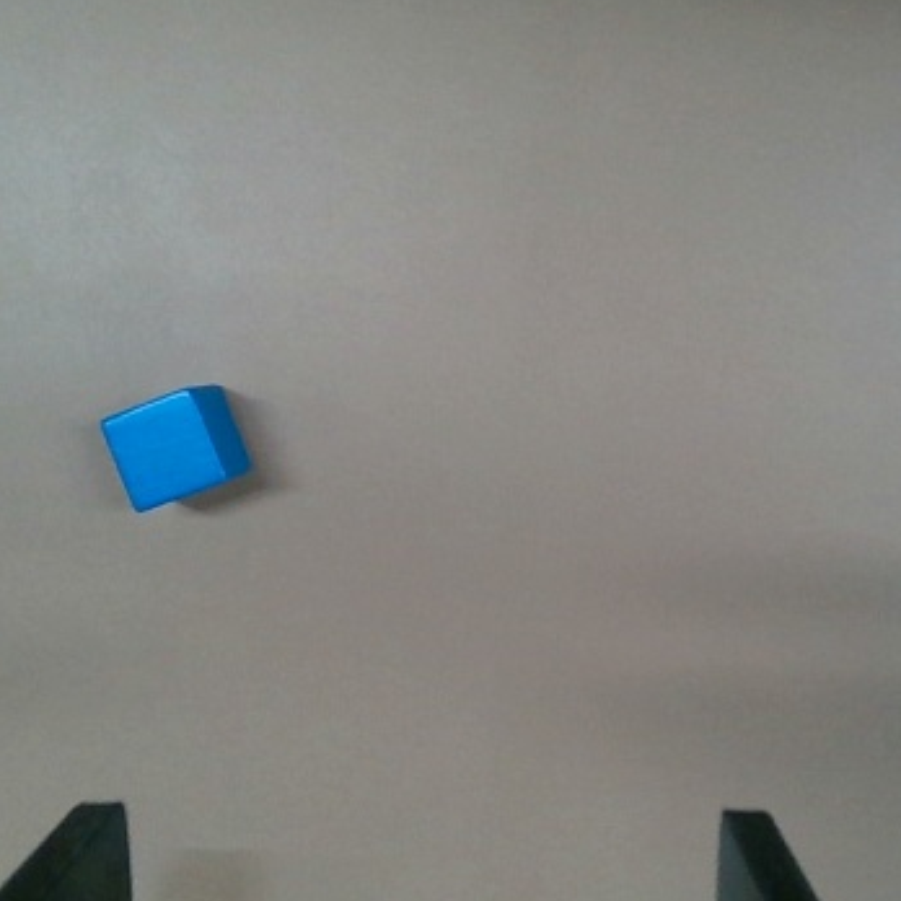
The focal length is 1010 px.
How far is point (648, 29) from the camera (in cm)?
51.2
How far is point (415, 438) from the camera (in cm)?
53.9
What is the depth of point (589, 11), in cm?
51.2
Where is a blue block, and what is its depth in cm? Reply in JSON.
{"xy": [177, 449], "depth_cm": 49.0}
